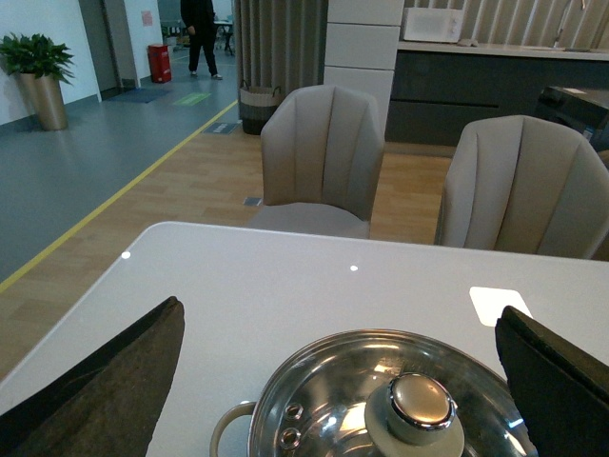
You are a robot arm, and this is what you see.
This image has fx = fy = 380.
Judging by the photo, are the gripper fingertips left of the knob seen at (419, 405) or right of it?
Left
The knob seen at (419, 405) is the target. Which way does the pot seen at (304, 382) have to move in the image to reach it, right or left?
Right
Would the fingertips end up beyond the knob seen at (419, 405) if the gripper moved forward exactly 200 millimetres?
Yes
